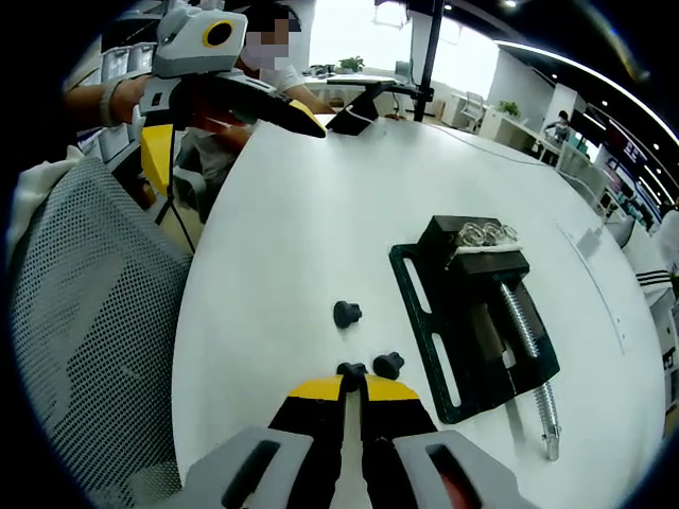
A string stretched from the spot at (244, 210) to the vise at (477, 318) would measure 10 inches.
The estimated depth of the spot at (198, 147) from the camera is 25 inches.
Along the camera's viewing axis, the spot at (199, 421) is 4 inches out.
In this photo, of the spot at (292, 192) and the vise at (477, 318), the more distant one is the spot at (292, 192).
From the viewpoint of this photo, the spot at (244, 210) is 9 inches away.
